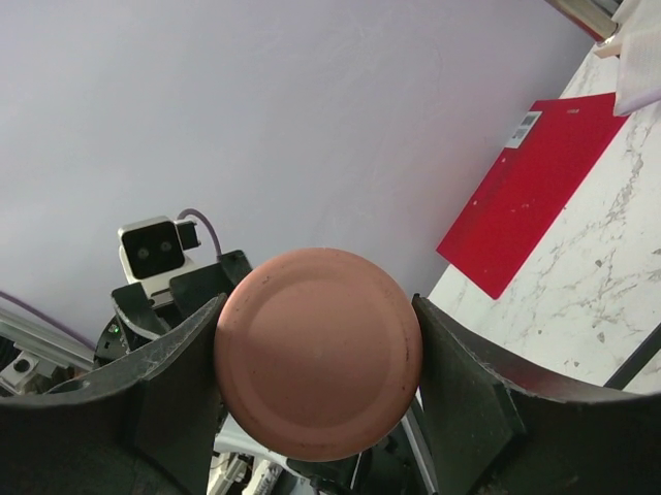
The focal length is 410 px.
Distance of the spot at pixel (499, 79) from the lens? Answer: 70.0 cm
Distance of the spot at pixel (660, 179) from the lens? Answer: 39.6 cm
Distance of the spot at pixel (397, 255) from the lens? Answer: 77.2 cm
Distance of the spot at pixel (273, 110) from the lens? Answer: 69.3 cm
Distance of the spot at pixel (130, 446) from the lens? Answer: 6.6 cm
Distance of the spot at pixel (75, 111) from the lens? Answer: 67.6 cm
